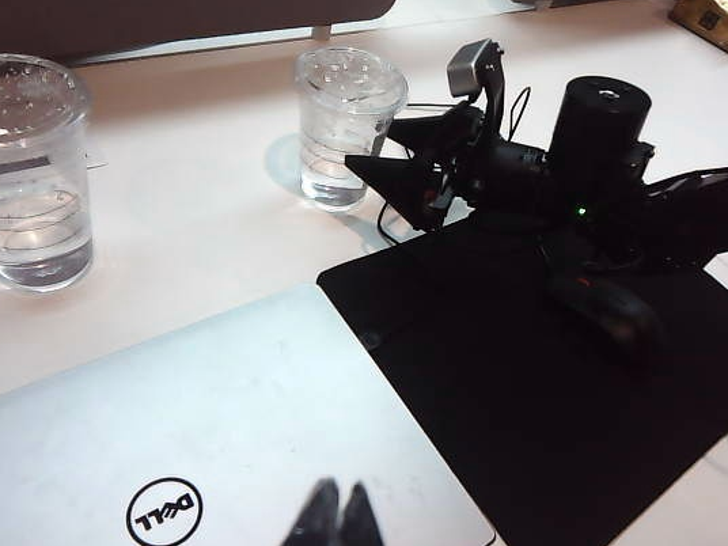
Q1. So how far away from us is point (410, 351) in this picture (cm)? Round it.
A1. About 48 cm

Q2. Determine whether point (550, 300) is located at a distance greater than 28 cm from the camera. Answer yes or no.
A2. Yes

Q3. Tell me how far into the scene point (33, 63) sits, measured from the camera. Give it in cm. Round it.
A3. About 40 cm

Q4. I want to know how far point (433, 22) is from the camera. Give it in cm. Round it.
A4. About 87 cm

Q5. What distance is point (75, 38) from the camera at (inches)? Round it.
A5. About 24 in

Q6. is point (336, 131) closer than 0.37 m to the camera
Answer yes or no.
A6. No

